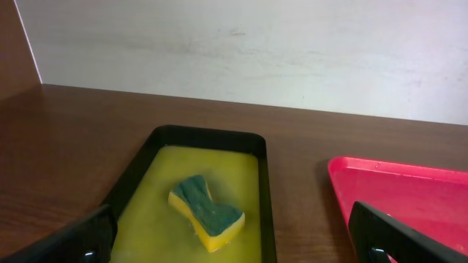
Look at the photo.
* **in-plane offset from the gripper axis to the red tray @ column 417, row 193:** right by 28.6 centimeters / down by 17.6 centimeters
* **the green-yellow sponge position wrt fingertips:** left by 1.8 centimeters / down by 13.1 centimeters / forward by 12.3 centimeters
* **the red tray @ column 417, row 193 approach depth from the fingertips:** 21.9 centimeters
